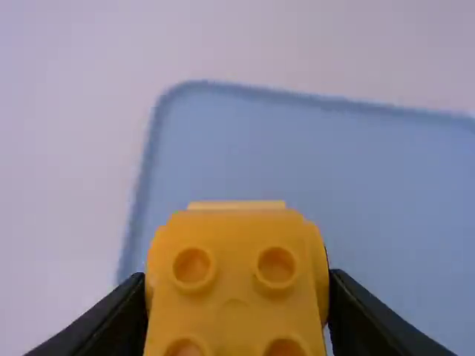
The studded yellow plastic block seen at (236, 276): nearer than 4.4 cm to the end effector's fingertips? Yes
